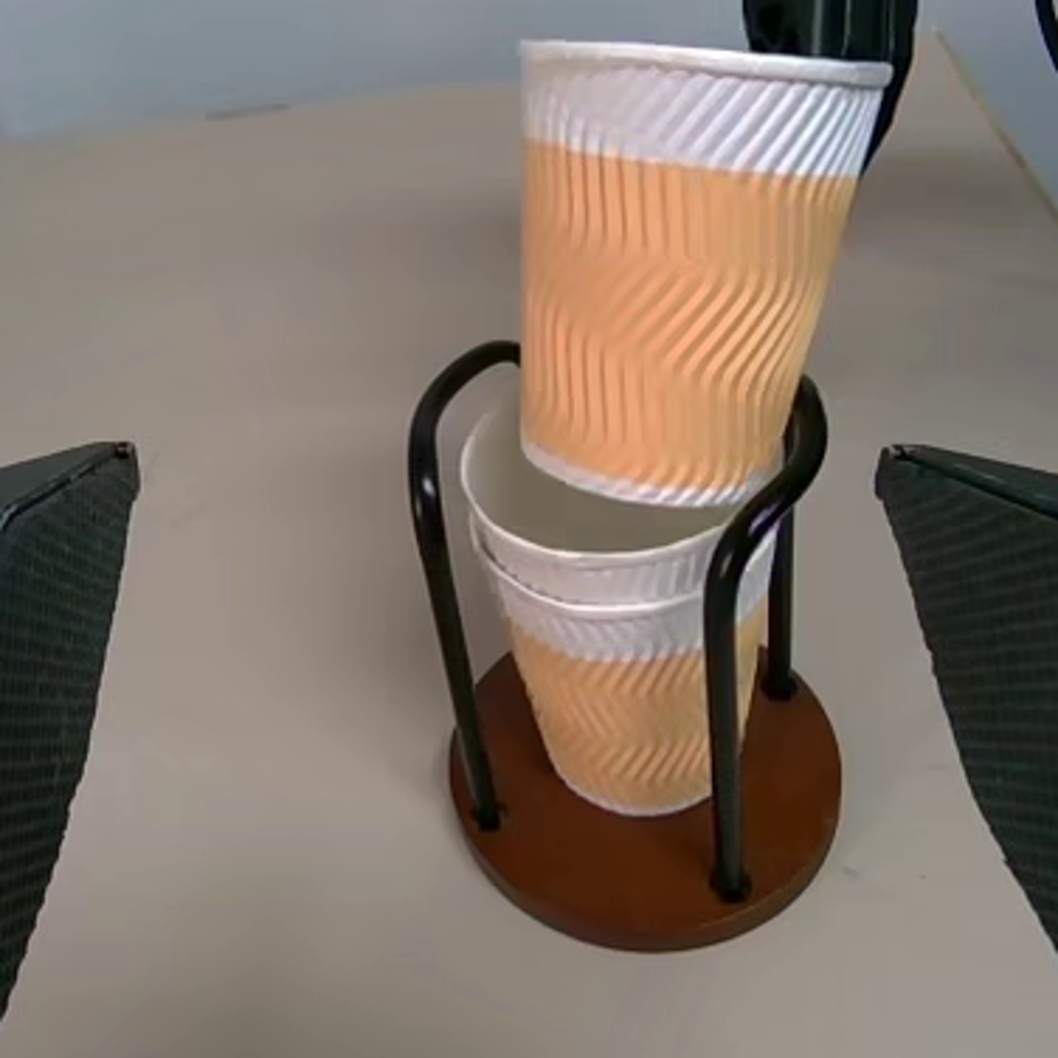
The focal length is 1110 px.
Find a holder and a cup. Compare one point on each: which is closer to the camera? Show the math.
Holder: at (671, 882), depth ≈ 25.8 cm
Cup: at (687, 173), depth ≈ 19.2 cm
Comparison: 19.2 < 25.8
Answer: cup
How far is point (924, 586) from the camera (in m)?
0.097
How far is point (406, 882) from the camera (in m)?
0.287
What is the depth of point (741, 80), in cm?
18.6
